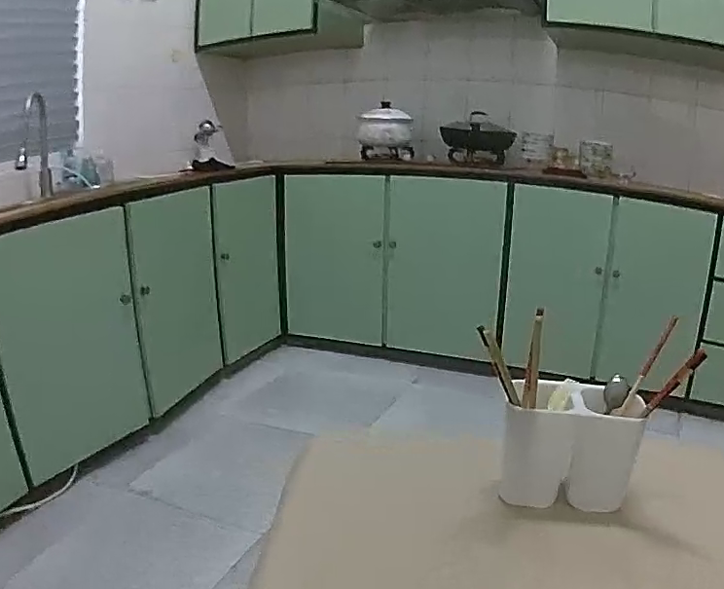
> Find the white two-compartment utensil holder and give the pixel.
584,456
> Is point 524,254 more distant from the camera than 5 m? (Y/N)
N
> At which pixel can you see a sink tap, and how far away, in m?
44,151, 1.8 m
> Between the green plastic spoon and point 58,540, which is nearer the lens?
There isn't a green plastic spoon in this view.
> Point 531,288 is how far from the camera, in m? Roughly is fine.
2.1 m
